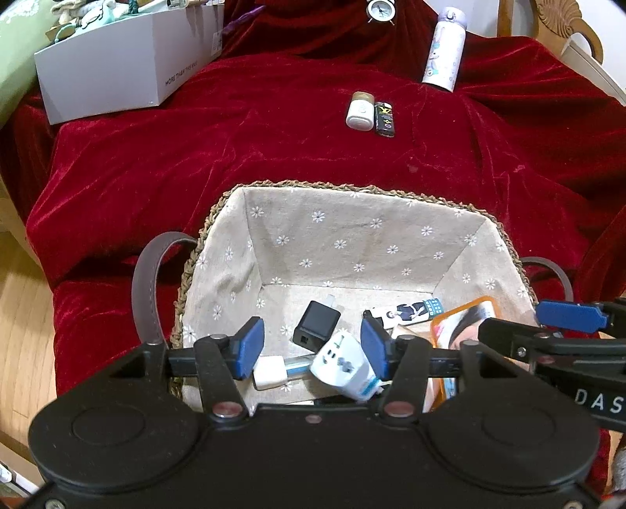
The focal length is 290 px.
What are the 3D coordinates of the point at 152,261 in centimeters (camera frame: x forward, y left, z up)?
(11.9, 7.4, -0.3)

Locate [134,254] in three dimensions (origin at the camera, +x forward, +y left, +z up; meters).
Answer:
(0.210, 0.150, 0.000)

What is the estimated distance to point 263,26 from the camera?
1.346 feet

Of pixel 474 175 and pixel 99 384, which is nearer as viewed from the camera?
pixel 99 384

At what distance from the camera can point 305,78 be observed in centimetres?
36.6

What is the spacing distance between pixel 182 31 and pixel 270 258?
1.032 feet

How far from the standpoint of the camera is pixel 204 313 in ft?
0.477

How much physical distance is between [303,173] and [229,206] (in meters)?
0.075

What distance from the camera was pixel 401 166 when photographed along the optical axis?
252mm

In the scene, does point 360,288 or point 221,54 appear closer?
point 360,288

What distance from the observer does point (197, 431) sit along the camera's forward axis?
0.163 feet

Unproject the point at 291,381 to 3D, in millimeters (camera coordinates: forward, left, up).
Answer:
(201, 17, -94)

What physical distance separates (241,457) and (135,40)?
0.352m

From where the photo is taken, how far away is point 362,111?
30.4cm

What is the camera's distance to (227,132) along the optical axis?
0.875 ft

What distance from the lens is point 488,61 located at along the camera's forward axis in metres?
0.401

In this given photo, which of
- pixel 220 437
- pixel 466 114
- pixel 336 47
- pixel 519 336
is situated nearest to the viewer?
pixel 220 437

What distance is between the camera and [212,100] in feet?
0.992

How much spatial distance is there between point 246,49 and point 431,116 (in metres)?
0.369

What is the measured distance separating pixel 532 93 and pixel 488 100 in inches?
3.33

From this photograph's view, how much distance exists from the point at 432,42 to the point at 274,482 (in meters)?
0.635

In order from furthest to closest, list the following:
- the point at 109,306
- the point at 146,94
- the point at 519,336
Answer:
the point at 146,94, the point at 109,306, the point at 519,336

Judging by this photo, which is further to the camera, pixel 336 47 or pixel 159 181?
pixel 336 47
